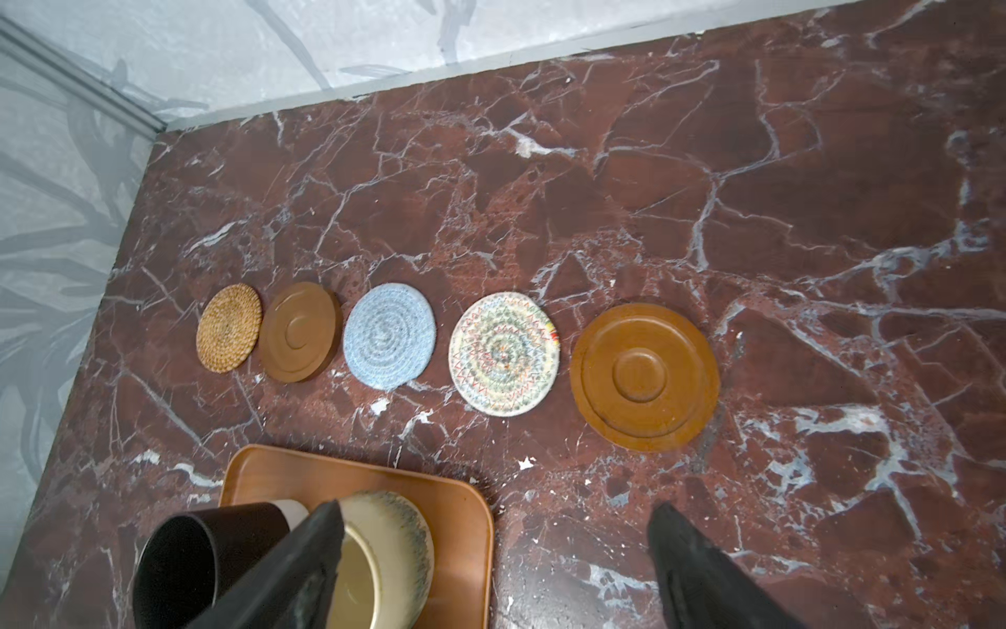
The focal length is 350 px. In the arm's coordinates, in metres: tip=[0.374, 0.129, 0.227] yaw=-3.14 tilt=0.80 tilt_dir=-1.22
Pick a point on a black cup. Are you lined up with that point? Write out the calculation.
Black cup: pixel (218, 540)
Where the gripper would land, going straight down: (574, 454)
Offset right in the picture ≈ -0.252 m
Offset up in the picture ≈ -0.055 m
Picture right, in the arm's axes = (cos(yaw), sin(yaw)) = (cos(-3.14), sin(-3.14)) = (-1.000, -0.002)
Picture up, in the arm's axes = (-sin(yaw), cos(yaw)) = (0.002, -1.000)
Move = offset right × picture right + offset up × picture up = -0.252 × (-1.000, -0.002) + (-0.055) × (0.002, -1.000) = (0.252, 0.056) m
Target = tip + move = (0.374, 0.129) + (0.252, 0.056) = (0.626, 0.185) m
Distance to move = √(0.252² + 0.056²) = 0.258 m
Lined up (within 0.02 m)? 0.258 ≥ 0.02, so no
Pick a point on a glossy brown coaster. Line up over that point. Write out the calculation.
Glossy brown coaster: pixel (644, 374)
Where the gripper would land, going straight down: (574, 454)
Offset right in the picture ≈ 0.060 m
Offset up in the picture ≈ 0.058 m
Picture right, in the arm's axes = (cos(yaw), sin(yaw)) = (cos(-3.14), sin(-3.14)) = (-1.000, -0.002)
Picture up, in the arm's axes = (-sin(yaw), cos(yaw)) = (0.002, -1.000)
Move = offset right × picture right + offset up × picture up = 0.060 × (-1.000, -0.002) + 0.058 × (0.002, -1.000) = (-0.060, -0.058) m
Target = tip + move = (0.374, 0.129) + (-0.060, -0.058) = (0.314, 0.071) m
Distance to move = √((-0.060)² + (-0.058)²) = 0.083 m
Lined up to begin with (within 0.02 m)? 0.083 ≥ 0.02, so no
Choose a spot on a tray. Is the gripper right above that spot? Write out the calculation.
Tray: pixel (270, 473)
Where the gripper would land, going straight down: (574, 454)
Offset right in the picture ≈ -0.320 m
Offset up in the picture ≈ -0.023 m
Picture right, in the arm's axes = (cos(yaw), sin(yaw)) = (cos(-3.14), sin(-3.14)) = (-1.000, -0.002)
Picture up, in the arm's axes = (-sin(yaw), cos(yaw)) = (0.002, -1.000)
Move = offset right × picture right + offset up × picture up = -0.320 × (-1.000, -0.002) + (-0.023) × (0.002, -1.000) = (0.320, 0.024) m
Target = tip + move = (0.374, 0.129) + (0.320, 0.024) = (0.694, 0.153) m
Distance to move = √(0.320² + 0.024²) = 0.321 m
Lined up (within 0.02 m)? 0.321 ≥ 0.02, so no
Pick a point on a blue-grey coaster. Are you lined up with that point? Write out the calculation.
Blue-grey coaster: pixel (389, 337)
Where the gripper would land, going straight down: (574, 454)
Offset right in the picture ≈ -0.180 m
Offset up in the picture ≈ 0.104 m
Picture right, in the arm's axes = (cos(yaw), sin(yaw)) = (cos(-3.14), sin(-3.14)) = (-1.000, -0.002)
Picture up, in the arm's axes = (-sin(yaw), cos(yaw)) = (0.002, -1.000)
Move = offset right × picture right + offset up × picture up = -0.180 × (-1.000, -0.002) + 0.104 × (0.002, -1.000) = (0.180, -0.104) m
Target = tip + move = (0.374, 0.129) + (0.180, -0.104) = (0.554, 0.025) m
Distance to move = √(0.180² + (-0.104)²) = 0.208 m
Lined up (within 0.02 m)? 0.208 ≥ 0.02, so no
